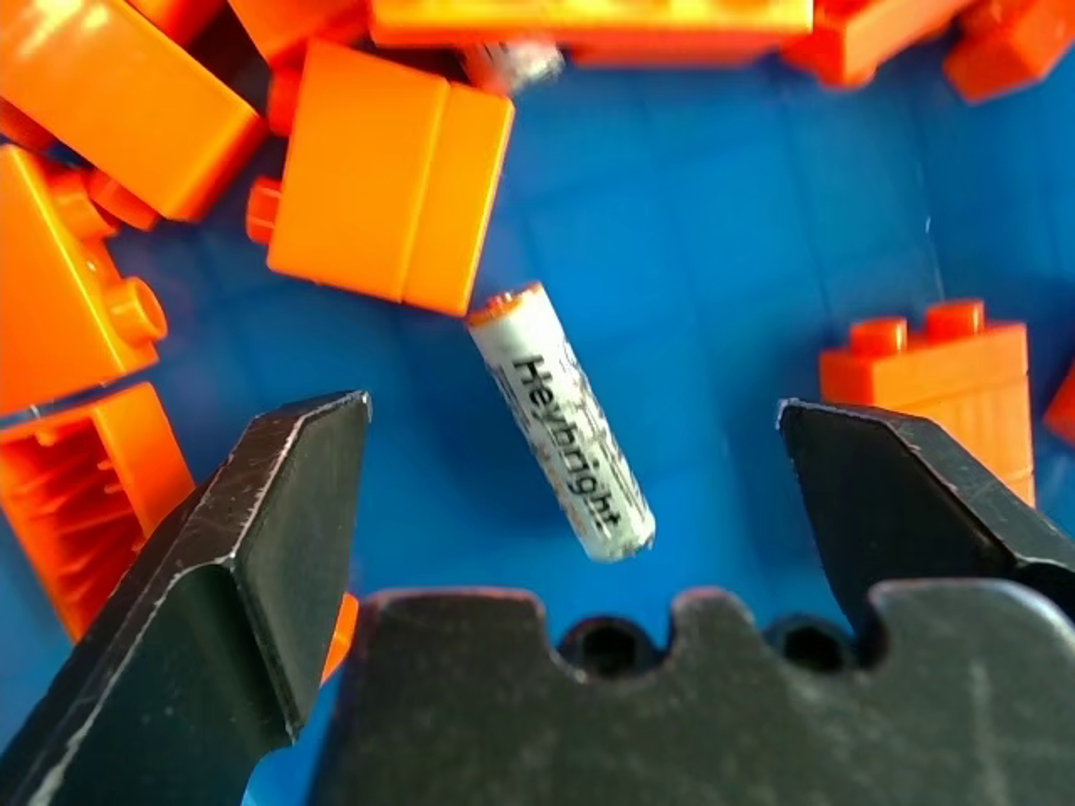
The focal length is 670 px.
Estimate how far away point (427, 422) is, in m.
0.12
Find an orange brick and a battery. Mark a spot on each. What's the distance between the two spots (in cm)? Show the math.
Orange brick: pixel (387, 177), depth ~ 9.7 cm
Battery: pixel (561, 420), depth ~ 10.9 cm
Offset in the image plane ~ 4.5 cm
Depth offset = 10.9 - 9.7 = 1.2 cm
Total distance = sqrt(offset in the image plane**2 + depth offset**2) = sqrt(4.5**2 + 1.2**2) = 4.7 cm
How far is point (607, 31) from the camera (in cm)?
9.2
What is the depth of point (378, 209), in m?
0.10
